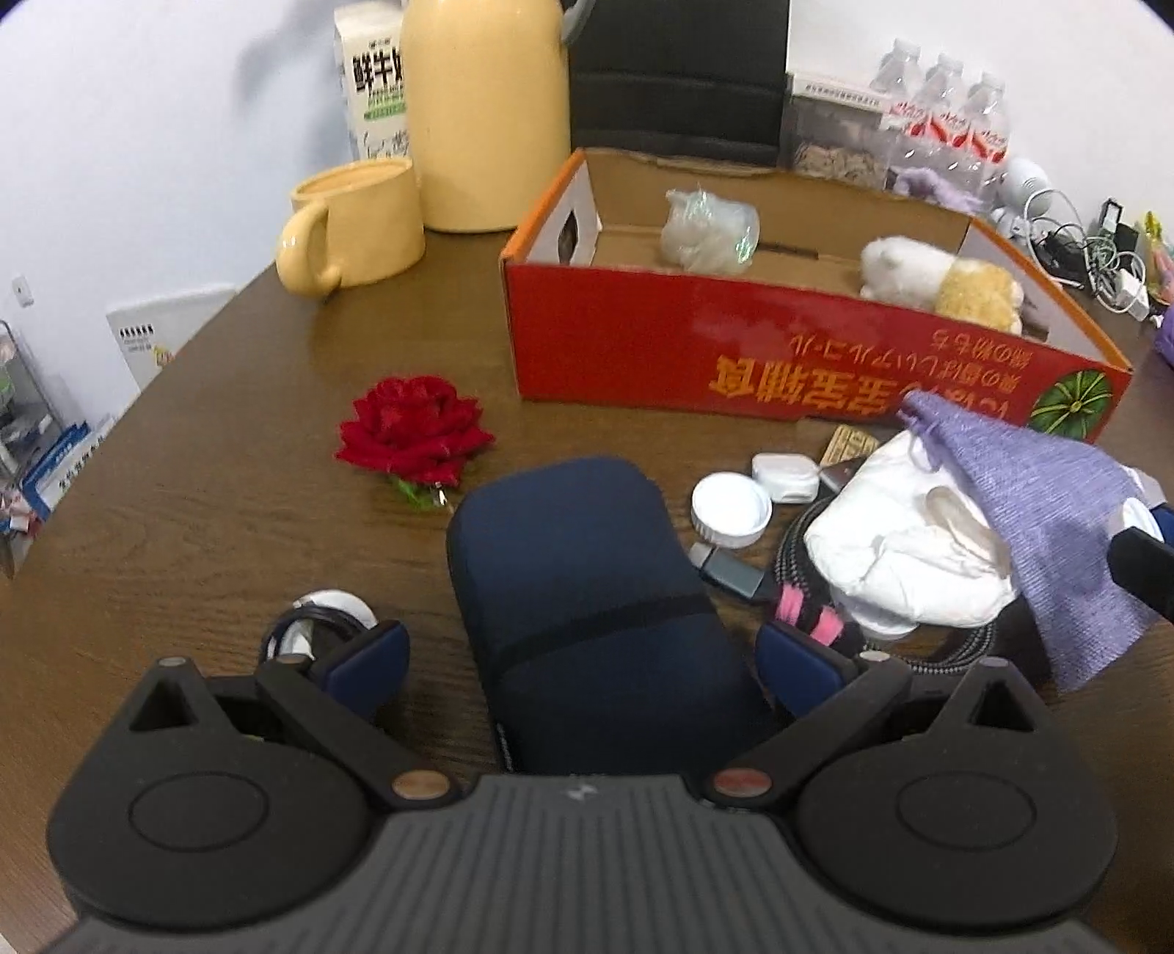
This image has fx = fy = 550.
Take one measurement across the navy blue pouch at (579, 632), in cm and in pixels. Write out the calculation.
True span ≈ 6.8 cm
Edge pixels: (476, 661), (707, 597)
Span in pixels = √((707 − 476)² + (661 − 597)²) = 240 px
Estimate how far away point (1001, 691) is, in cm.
7.4
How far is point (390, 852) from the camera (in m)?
0.05
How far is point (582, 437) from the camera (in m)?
0.24
